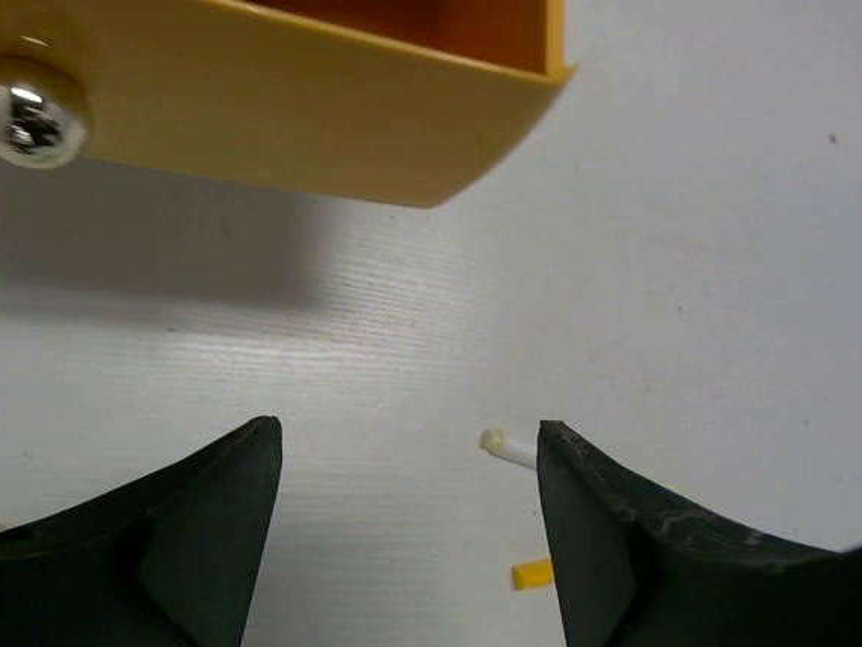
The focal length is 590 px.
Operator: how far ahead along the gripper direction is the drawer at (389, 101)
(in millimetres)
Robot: 45 millimetres
